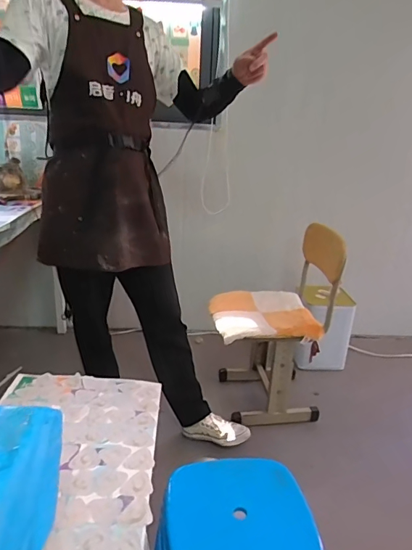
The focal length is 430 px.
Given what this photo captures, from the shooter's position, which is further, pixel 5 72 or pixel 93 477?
pixel 5 72

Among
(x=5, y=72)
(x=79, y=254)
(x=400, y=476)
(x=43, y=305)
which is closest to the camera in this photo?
(x=5, y=72)

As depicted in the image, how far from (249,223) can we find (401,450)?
3.677 feet

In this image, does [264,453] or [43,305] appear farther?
[43,305]

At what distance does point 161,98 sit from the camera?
137.4cm

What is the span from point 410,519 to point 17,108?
2241mm

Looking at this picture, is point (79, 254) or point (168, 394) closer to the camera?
point (79, 254)

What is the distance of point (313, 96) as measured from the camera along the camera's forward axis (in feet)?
6.465

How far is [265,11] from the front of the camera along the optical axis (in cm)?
174.5

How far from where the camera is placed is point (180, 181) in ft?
6.598

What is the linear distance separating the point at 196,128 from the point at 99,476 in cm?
152.1

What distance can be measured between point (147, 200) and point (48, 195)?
11.35 inches

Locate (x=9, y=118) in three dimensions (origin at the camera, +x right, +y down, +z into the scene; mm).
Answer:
(-879, -700, 1904)

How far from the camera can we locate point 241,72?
113.1cm

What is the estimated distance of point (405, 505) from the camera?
147.5cm

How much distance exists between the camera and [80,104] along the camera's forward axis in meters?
1.149

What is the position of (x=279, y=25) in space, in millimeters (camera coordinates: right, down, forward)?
(306, -1035, 1766)

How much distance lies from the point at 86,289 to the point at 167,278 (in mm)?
269

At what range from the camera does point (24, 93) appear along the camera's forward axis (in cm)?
186.1

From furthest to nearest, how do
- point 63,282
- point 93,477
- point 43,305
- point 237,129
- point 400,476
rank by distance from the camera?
point 43,305
point 237,129
point 400,476
point 63,282
point 93,477

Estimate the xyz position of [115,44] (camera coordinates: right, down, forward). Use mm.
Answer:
(-246, -627, 1157)

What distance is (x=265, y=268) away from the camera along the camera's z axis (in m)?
2.034

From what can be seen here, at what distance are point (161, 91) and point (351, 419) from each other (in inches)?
58.70
